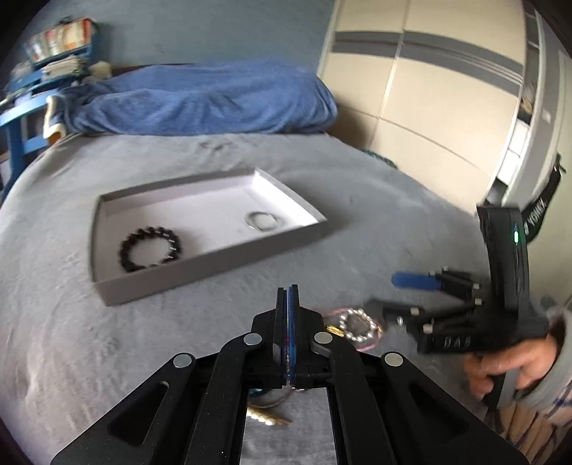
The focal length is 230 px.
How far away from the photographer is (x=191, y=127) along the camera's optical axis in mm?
791

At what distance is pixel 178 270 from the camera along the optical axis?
19.5 centimetres

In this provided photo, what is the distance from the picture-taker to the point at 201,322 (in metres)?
0.183

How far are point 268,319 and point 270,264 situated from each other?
171 millimetres

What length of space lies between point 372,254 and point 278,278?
15.6 cm

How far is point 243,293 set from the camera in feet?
0.727

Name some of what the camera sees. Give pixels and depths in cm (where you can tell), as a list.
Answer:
- silver bangle [262,220]
- black bead bracelet [149,249]
- grey tray [214,267]: 22.5 cm

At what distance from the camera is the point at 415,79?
102.0 cm

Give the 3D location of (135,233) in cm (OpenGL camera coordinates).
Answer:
(-19.2, 0.0, -24.2)

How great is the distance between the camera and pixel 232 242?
0.923ft

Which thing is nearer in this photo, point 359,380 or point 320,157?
point 359,380

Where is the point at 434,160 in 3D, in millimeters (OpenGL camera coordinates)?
(879, 437, -1082)

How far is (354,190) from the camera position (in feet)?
1.728

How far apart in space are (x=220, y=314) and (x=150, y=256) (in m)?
0.114

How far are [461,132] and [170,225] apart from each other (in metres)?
1.393

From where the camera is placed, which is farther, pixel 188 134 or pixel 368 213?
pixel 188 134

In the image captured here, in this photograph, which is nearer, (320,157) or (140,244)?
(140,244)

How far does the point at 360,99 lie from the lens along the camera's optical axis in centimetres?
145.9
